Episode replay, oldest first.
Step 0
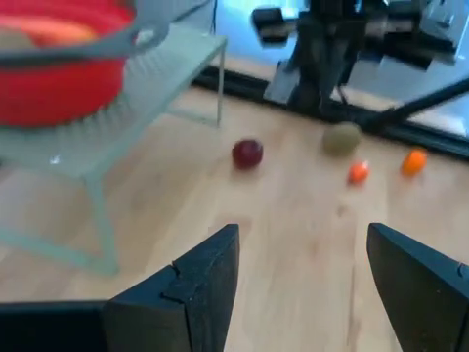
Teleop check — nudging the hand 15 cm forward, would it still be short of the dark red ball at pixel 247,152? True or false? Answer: true
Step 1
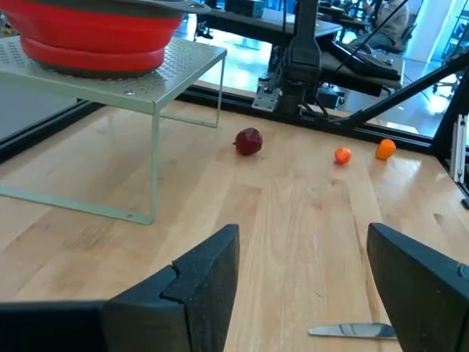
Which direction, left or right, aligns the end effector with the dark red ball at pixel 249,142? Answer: left
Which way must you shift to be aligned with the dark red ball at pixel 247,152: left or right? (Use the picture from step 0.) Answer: left
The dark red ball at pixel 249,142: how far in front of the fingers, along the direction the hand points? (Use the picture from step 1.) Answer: 43.0 cm
